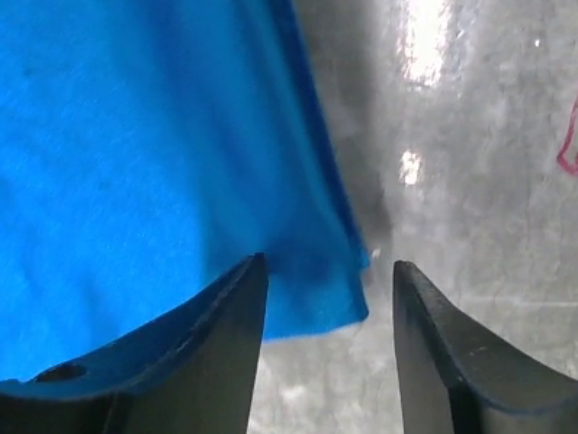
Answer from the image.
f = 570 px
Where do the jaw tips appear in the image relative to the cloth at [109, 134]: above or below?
below

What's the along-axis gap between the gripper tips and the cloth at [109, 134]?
1.8 centimetres

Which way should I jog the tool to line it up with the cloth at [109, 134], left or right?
left

